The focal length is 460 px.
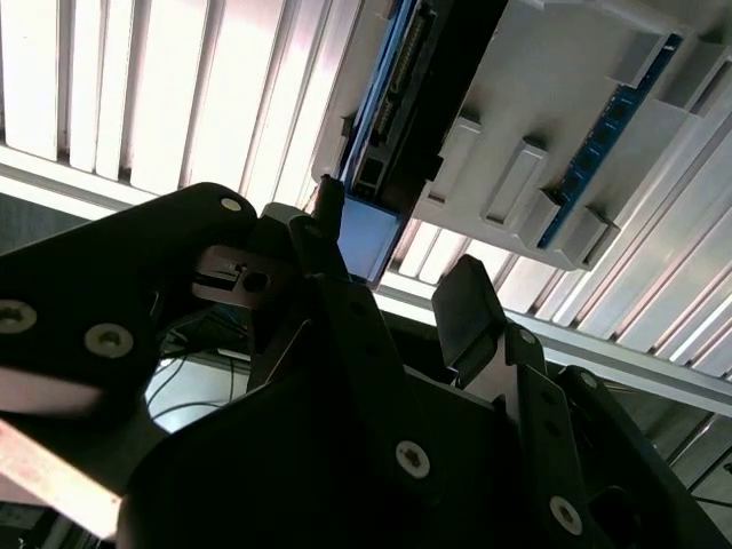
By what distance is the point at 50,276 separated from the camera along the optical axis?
7.0 centimetres

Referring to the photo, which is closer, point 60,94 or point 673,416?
point 60,94

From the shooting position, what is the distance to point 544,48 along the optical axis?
0.256 meters

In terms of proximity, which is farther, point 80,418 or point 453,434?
point 453,434

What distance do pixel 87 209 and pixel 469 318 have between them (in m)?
0.297

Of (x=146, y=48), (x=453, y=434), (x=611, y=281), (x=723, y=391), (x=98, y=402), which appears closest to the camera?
(x=98, y=402)

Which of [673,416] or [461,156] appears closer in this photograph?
[461,156]

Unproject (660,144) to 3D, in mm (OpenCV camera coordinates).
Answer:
(187, -80, 284)

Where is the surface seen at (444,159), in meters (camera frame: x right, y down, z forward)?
(0.049, -0.069, 0.282)

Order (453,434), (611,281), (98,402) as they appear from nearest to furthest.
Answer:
1. (98,402)
2. (453,434)
3. (611,281)

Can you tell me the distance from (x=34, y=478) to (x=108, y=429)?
12 mm

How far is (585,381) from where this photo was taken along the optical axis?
0.116 m

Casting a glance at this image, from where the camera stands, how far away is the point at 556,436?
3.37 inches

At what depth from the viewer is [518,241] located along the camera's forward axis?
1.050 ft

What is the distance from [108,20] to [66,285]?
25.8cm

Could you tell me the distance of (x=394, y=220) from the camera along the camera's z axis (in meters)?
0.148

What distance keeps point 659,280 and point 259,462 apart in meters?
0.370

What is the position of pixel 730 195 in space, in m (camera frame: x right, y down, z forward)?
(0.250, -0.052, 0.306)

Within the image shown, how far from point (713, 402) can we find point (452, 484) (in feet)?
1.499

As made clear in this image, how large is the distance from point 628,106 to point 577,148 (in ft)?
0.126

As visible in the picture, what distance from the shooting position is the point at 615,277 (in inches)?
13.49

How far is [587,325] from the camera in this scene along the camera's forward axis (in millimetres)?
367

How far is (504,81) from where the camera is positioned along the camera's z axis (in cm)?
26.5
